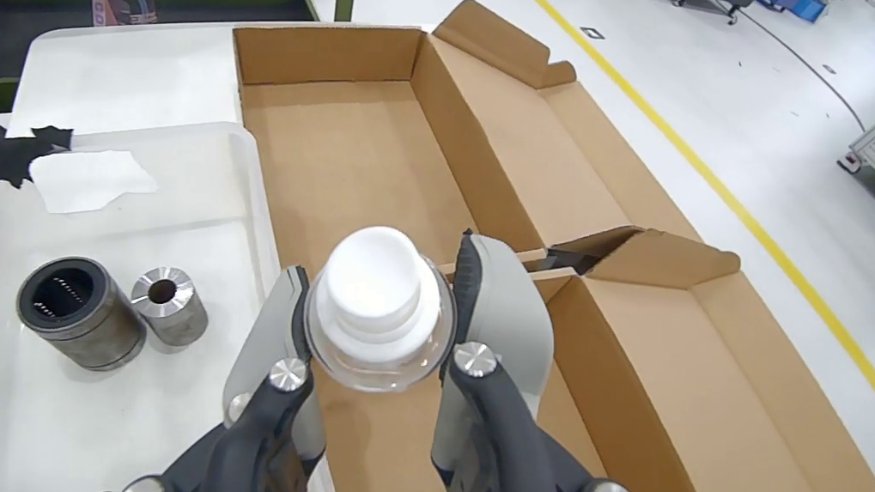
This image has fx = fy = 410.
Q: Camera-relative depth: does the white bottle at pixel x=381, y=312 move closer or farther to get to the dark cylindrical bearing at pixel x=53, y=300?
A: farther
Q: Does the white bottle appear to the left or to the right of the dark cylindrical bearing in the frame?
A: right
Q: Is the width of the dark cylindrical bearing smaller than 0.03 meters? Answer yes or no.
A: No
